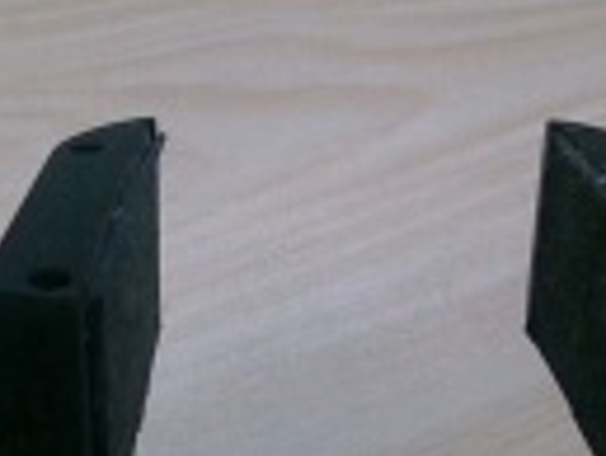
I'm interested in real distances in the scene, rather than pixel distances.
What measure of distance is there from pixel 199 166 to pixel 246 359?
46mm

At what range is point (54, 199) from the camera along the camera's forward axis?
0.093 m

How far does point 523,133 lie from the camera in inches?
9.44

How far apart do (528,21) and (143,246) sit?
185mm

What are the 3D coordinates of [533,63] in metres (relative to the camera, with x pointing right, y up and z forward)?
(0.057, 0.041, 0.255)

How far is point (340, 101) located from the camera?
0.235 metres

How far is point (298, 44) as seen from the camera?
243mm

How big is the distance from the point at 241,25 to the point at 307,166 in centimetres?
4.4

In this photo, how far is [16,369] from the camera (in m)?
0.080

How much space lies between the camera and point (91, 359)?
0.082 meters

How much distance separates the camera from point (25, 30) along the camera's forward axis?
0.229 metres

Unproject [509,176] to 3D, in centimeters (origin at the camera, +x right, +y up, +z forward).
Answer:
(4.6, 1.2, 23.1)

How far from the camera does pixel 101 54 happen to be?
0.752ft

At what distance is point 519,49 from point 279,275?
0.096m

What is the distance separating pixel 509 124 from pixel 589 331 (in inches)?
5.73

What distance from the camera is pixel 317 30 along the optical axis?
0.247 metres

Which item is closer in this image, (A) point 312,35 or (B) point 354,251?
(B) point 354,251

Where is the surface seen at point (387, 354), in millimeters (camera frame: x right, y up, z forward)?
(16, -24, 198)
